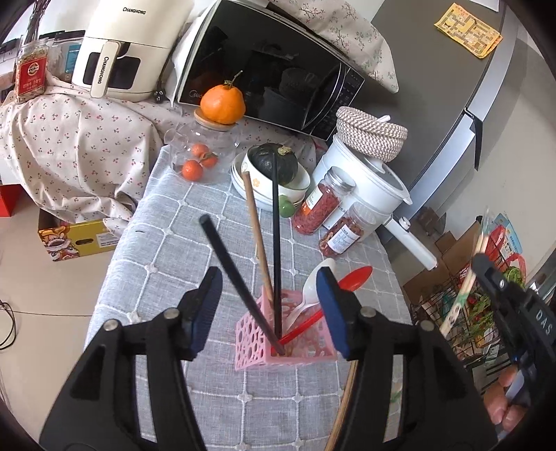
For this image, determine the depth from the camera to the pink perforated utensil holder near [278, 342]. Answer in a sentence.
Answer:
The pink perforated utensil holder near [278, 342] appears at a camera distance of 14.6 cm.
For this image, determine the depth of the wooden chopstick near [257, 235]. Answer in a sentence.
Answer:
The wooden chopstick near [257, 235] appears at a camera distance of 15.5 cm.
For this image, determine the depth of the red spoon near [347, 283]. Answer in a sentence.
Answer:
The red spoon near [347, 283] appears at a camera distance of 19.4 cm.
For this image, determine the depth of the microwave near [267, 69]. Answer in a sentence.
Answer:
The microwave near [267, 69] appears at a camera distance of 37.9 cm.
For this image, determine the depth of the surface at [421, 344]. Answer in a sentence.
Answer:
The surface at [421, 344] appears at a camera distance of 5.2 cm.
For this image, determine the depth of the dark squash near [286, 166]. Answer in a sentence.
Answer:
The dark squash near [286, 166] appears at a camera distance of 40.8 cm.
